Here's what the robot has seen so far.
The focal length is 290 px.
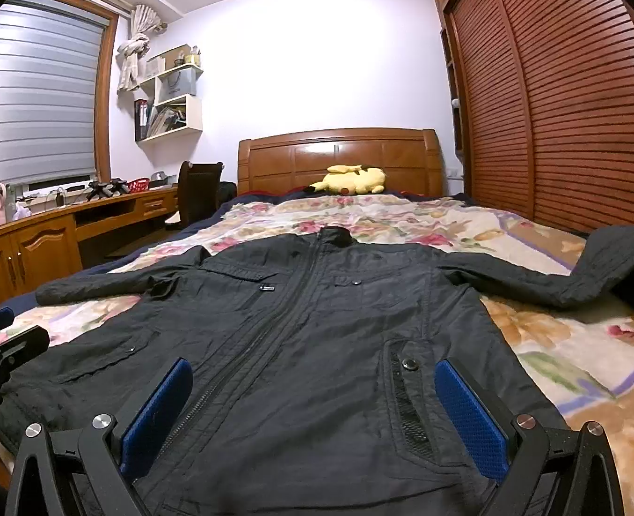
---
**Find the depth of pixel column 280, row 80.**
Around 143 cm.

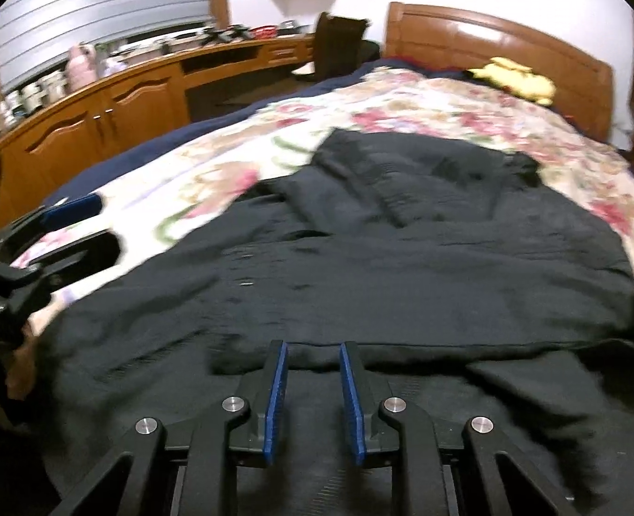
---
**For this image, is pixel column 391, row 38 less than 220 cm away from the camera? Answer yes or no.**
yes

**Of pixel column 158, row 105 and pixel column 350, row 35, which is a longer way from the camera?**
Pixel column 350, row 35 is deeper.

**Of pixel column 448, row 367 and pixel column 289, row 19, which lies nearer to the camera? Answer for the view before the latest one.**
It looks like pixel column 448, row 367 is nearer.

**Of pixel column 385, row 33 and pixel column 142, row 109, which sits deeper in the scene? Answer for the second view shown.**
That would be pixel column 385, row 33.

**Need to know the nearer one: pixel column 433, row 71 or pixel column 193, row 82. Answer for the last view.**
Pixel column 193, row 82, by the look of it.

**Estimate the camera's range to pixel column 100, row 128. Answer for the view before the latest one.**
I'd estimate 130 cm.

